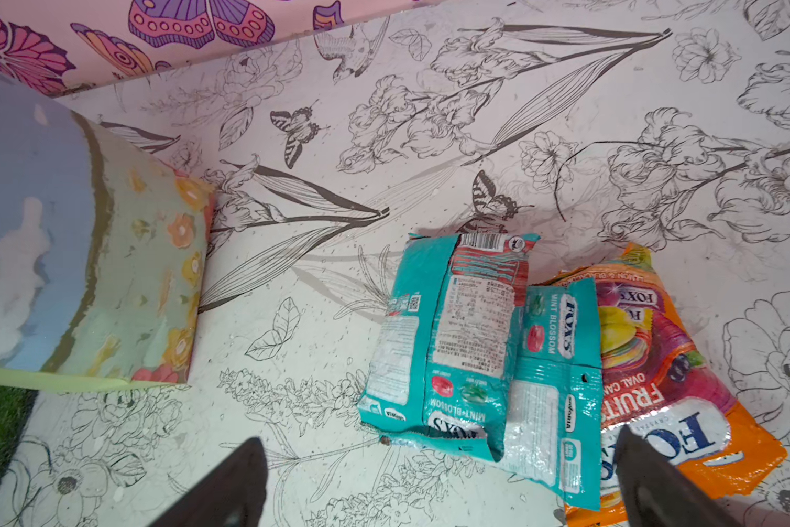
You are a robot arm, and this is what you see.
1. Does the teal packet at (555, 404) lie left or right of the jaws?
Right.
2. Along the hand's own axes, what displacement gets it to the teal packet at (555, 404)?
Right: 3.1 inches / down: 4.0 inches / forward: 4.2 inches.
